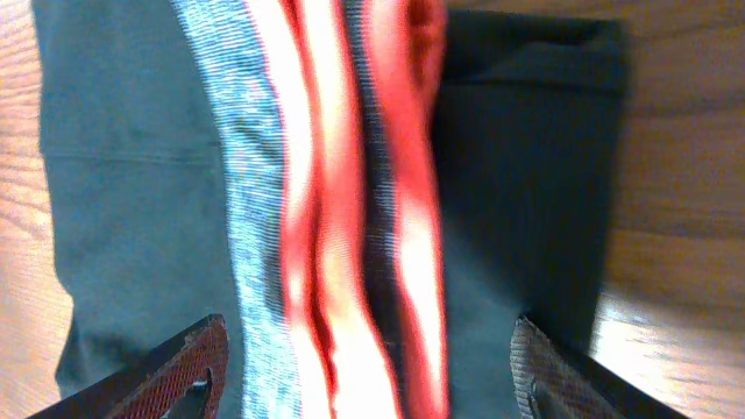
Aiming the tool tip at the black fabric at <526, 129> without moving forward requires 3.9 centimeters to the right and 5.0 centimeters up.
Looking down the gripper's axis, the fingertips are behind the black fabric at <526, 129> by 2.1 centimeters.
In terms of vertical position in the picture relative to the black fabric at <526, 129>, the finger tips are further down.
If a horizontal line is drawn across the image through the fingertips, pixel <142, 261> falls above it.
